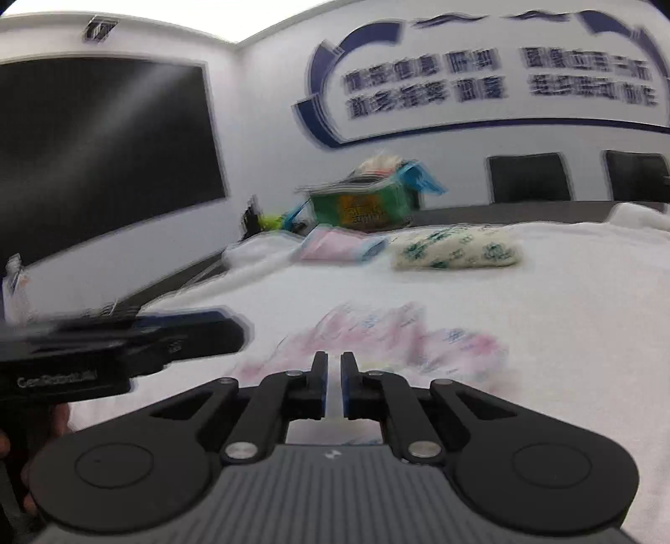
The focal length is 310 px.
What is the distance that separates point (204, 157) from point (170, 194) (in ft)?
1.646

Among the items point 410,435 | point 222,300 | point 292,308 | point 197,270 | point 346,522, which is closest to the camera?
point 346,522

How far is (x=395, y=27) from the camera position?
2.020m

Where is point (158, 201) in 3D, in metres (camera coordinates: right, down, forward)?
(-1.312, -0.613, 2.013)

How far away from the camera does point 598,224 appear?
17.90 inches

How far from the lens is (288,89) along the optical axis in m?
2.620

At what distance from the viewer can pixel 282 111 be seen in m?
2.735

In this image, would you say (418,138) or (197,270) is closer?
(197,270)

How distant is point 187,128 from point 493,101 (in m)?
2.550

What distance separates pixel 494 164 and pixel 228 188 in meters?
2.220

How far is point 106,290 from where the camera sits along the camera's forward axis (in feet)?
5.418

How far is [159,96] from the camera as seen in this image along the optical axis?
189.7cm

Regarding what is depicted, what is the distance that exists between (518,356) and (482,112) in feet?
8.515

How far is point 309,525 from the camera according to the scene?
1.45 inches

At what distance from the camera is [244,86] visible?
2.762 metres

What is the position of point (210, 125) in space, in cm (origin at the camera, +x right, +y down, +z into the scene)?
(-112.9, -143.7, 241.7)

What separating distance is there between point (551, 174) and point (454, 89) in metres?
1.315

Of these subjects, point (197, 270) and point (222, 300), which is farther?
point (197, 270)

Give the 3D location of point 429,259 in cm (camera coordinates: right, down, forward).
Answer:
(13.7, -3.5, 43.9)

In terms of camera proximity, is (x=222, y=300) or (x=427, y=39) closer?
(x=222, y=300)

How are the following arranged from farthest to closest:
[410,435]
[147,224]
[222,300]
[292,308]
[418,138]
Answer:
[418,138] > [147,224] > [222,300] > [292,308] > [410,435]

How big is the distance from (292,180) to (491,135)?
1.911 metres

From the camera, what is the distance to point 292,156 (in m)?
2.870
